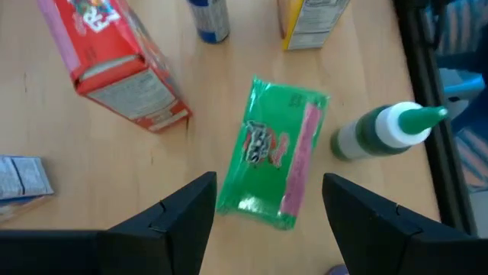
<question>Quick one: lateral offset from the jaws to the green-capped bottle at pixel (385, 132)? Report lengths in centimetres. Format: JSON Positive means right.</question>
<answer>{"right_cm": 7.7}</answer>
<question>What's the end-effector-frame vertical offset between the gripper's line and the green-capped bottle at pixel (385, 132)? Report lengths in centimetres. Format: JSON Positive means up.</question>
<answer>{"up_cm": 0.7}</answer>
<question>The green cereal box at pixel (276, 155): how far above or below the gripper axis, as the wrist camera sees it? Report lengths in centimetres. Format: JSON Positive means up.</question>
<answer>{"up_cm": 0.9}</answer>
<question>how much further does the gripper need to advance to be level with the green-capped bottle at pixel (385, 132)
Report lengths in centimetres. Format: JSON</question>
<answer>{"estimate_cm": 4.9}</answer>
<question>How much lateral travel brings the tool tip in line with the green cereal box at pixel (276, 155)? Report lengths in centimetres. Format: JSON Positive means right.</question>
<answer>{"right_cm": 0.4}</answer>
